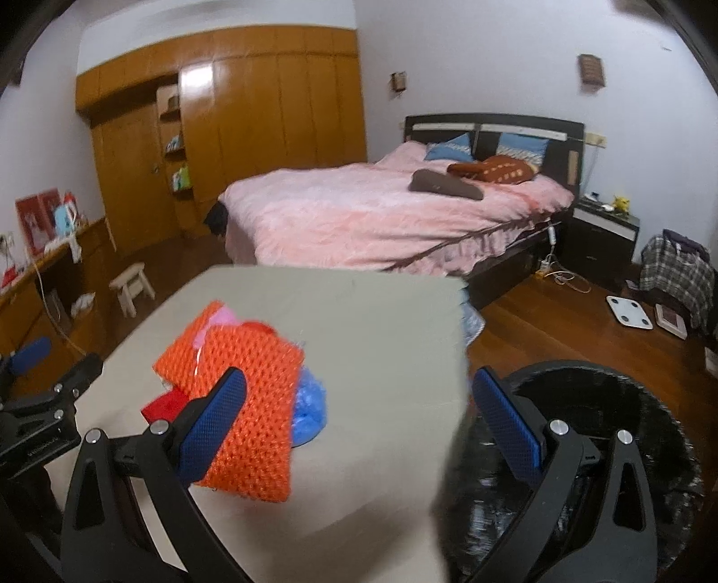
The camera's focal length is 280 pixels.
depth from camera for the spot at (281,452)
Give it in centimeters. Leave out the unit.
19.1
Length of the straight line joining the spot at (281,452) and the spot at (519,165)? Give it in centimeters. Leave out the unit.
189.5
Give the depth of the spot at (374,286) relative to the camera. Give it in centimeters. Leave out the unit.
47.8
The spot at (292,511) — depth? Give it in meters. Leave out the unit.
0.172
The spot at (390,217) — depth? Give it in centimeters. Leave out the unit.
82.3
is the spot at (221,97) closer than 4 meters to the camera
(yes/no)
yes
